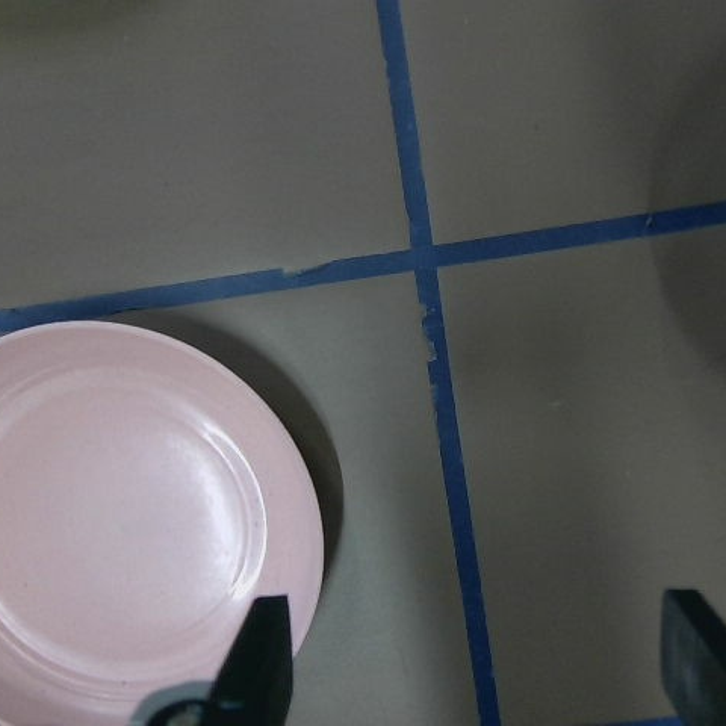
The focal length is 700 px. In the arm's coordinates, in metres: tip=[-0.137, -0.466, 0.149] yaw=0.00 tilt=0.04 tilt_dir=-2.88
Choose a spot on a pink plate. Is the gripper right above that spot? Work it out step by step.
Pink plate: at (123, 495)
Where the gripper would land: (460, 453)
Gap right in the image: about -0.154 m
Gap up in the image: about -0.019 m
Image right, in the arm's axes = (cos(yaw), sin(yaw)) = (cos(0.00), sin(0.00)) = (1.000, 0.000)
Image up, in the arm's axes = (-sin(yaw), cos(yaw)) = (0.000, 1.000)
Move = gap right * image right + gap up * image up = -0.154 * (1.000, 0.000) + (-0.019) * (0.000, 1.000) = (-0.154, -0.019) m
Goal = tip + move = (-0.137, -0.466) + (-0.154, -0.019) = (-0.291, -0.485) m
Distance to move = sqrt((-0.154)^2 + (-0.019)^2) = 0.155 m
Lined up (within 0.02 m)? 0.155 >= 0.02, so no
